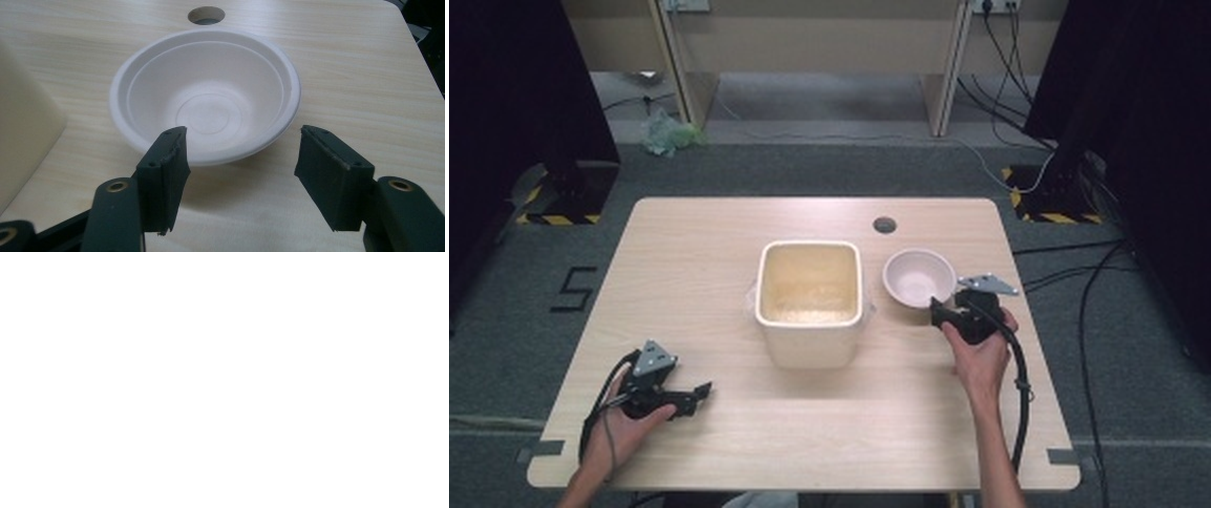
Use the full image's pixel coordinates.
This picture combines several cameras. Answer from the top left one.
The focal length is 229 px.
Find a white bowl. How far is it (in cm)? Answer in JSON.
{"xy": [206, 95], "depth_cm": 21.6}
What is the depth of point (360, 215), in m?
0.072
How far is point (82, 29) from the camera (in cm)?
28.8
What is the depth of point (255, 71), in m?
0.206
